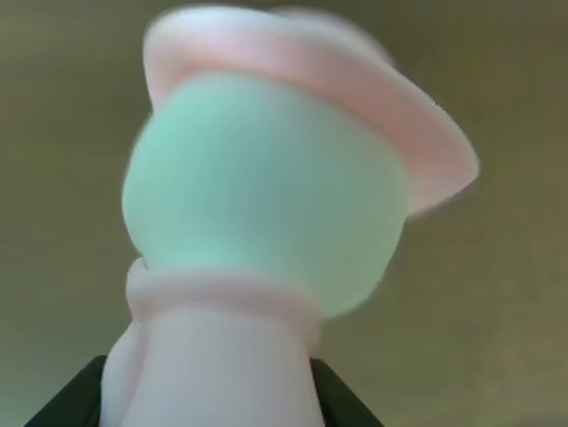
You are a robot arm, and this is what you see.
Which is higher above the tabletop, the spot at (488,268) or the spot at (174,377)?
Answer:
The spot at (174,377).
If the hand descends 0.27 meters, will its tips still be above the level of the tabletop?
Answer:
No.
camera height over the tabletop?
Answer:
0.23 meters.
